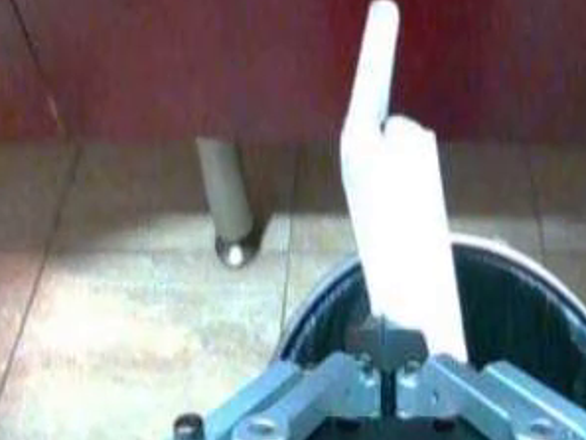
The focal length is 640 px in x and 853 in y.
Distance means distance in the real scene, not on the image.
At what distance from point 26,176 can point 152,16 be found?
435mm

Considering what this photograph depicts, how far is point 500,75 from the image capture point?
1.721 ft

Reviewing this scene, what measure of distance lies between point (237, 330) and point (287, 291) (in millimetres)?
64

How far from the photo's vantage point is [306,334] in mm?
422

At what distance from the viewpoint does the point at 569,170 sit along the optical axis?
2.519ft

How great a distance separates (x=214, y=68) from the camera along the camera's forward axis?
0.553 m

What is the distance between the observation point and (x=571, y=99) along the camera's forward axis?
1.751ft

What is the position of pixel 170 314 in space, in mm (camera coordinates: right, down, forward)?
(-137, 79, 757)

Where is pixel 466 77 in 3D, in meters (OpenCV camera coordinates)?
(0.147, -0.090, 0.530)

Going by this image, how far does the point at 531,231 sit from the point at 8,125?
0.560m

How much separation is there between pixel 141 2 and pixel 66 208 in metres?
0.387

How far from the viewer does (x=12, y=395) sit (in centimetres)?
73.2

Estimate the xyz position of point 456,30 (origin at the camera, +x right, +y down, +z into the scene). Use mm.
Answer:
(132, -114, 501)

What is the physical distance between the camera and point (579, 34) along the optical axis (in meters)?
0.490

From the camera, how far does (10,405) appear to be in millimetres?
727

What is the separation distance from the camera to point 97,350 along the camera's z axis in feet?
2.447
